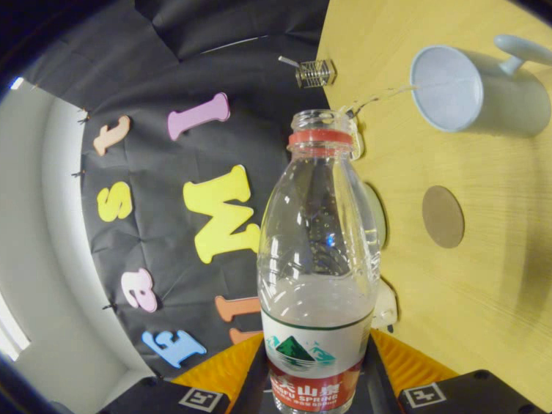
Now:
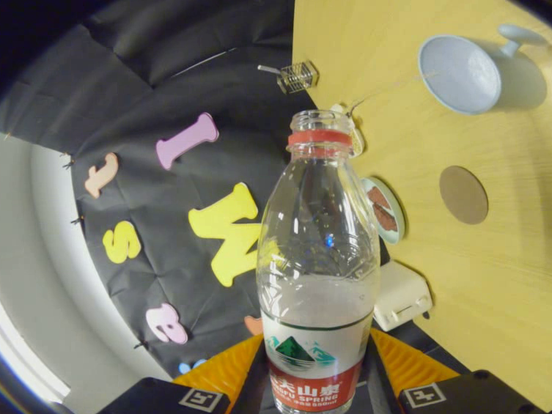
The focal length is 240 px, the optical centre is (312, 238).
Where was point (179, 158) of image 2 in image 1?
[187, 131]
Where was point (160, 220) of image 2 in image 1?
[156, 187]
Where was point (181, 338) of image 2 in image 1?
[150, 306]
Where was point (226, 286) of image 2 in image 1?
[204, 263]
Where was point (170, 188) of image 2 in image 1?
[172, 158]
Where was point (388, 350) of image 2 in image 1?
on the gripper
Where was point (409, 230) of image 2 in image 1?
[388, 242]
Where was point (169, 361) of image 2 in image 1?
[134, 328]
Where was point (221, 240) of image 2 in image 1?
[209, 217]
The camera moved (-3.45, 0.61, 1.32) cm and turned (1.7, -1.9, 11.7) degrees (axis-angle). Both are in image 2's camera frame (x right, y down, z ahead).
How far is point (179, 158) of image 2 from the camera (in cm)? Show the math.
Match in image 1: (187, 131)
Lens distortion: too large to triangulate
Depth by eye ≈ 81.8 cm
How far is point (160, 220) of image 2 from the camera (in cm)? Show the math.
Match in image 1: (156, 187)
Lens distortion: too large to triangulate
Depth by eye ≈ 86.9 cm
